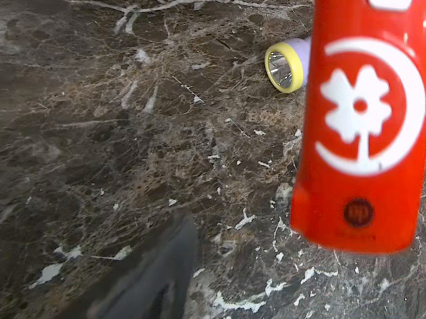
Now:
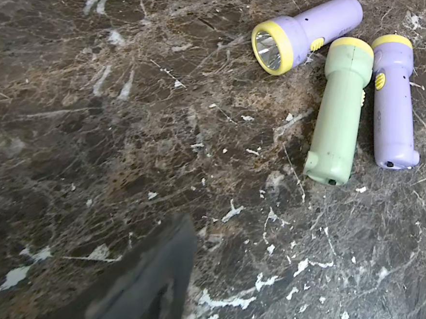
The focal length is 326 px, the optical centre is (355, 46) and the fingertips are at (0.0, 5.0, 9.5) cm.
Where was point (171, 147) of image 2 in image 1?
[190, 157]
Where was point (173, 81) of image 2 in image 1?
[193, 96]
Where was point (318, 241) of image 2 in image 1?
[323, 251]
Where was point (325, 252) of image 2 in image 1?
[330, 262]
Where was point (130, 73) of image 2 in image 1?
[154, 88]
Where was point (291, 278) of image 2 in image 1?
[298, 285]
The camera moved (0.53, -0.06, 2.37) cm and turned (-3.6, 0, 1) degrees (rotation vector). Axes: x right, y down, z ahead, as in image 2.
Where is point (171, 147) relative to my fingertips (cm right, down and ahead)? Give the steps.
Same point in image 1: (190, 157)
Lens distortion: small
Without the rotation = (190, 157) rotated by (3.6, 0, -1) degrees = (195, 137)
Disparity in x = 195 - 171 = 24 px
Pixels from centre = 195 - 355 = -160 px
Depth = (focal length * move right - pixels from centre * move ahead) / disparity = (326 * 0.53 - (-160) * 2.37) / 24 = (172.78 - (-379.2)) / 24 = 551.98 / 24 = 23.0 cm
Right of the camera: about -13.0 cm
Down from the camera: about 6.7 cm
From the fingertips = (right, down, depth) - fingertips = (-13.0, 6.7, 23.0) - (0.0, 5.0, 9.5) = (-13.0, 1.7, 13.5) cm
Between the fingers? no
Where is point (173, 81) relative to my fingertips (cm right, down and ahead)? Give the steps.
Same point in image 1: (193, 96)
Lens distortion: small
Without the rotation = (193, 96) rotated by (3.6, 0, -1) degrees = (195, 78)
Disparity in x = 195 - 173 = 22 px
Pixels from centre = 195 - 355 = -160 px
Depth = (focal length * move right - pixels from centre * move ahead) / disparity = (326 * 0.53 - (-160) * 2.37) / 22 = (172.78 - (-379.2)) / 22 = 551.98 / 22 = 25.1 cm
Right of the camera: about -14.0 cm
Down from the camera: about 2.5 cm
From the fingertips = (right, down, depth) - fingertips = (-14.0, 2.5, 25.1) - (0.0, 5.0, 9.5) = (-14.0, -2.5, 15.6) cm
Between the fingers? no
